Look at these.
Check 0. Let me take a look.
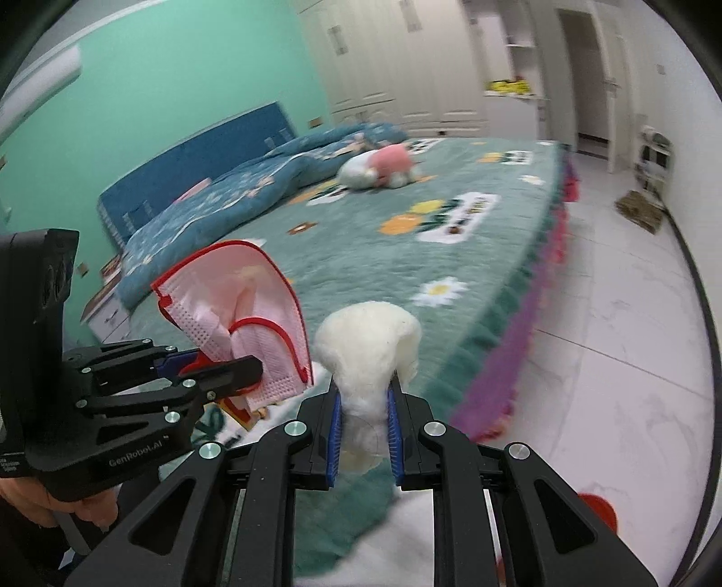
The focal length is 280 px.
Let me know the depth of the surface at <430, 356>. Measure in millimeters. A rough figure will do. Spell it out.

two hundred ninety-eight millimetres

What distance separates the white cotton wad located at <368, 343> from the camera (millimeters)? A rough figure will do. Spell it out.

one hundred fourteen millimetres

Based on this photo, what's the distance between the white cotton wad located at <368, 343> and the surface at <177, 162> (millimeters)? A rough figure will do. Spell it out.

two thousand two hundred seventy millimetres

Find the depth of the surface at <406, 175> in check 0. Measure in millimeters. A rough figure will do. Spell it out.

seven hundred sixty-two millimetres

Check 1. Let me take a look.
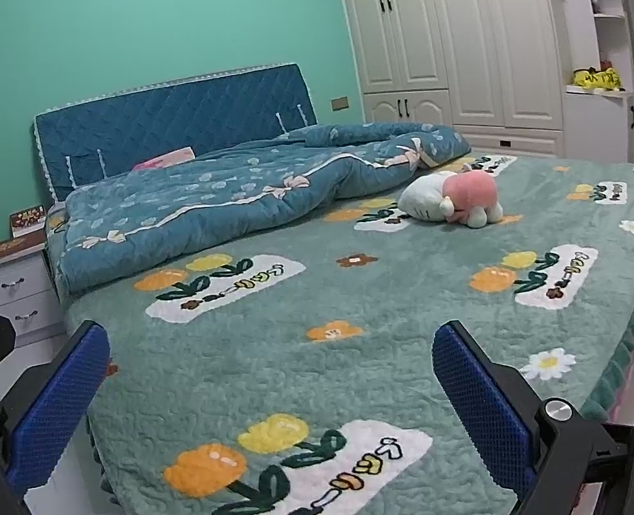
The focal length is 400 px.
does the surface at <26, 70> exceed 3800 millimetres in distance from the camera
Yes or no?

no

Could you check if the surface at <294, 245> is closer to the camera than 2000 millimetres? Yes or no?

yes

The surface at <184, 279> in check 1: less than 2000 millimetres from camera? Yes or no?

yes

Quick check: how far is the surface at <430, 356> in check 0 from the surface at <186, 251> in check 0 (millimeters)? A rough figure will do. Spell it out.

nine hundred seventeen millimetres

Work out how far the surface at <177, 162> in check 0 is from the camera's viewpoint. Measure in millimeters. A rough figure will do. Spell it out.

one thousand five hundred fifty-two millimetres

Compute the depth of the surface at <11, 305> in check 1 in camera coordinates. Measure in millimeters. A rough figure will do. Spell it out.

one thousand four hundred forty-seven millimetres

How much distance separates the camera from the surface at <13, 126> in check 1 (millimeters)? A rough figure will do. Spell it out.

one thousand five hundred sixty-four millimetres

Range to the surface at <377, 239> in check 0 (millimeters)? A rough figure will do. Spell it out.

five hundred fifty-two millimetres

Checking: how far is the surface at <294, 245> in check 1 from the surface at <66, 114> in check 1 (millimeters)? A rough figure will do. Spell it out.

one thousand five hundred seventy-four millimetres

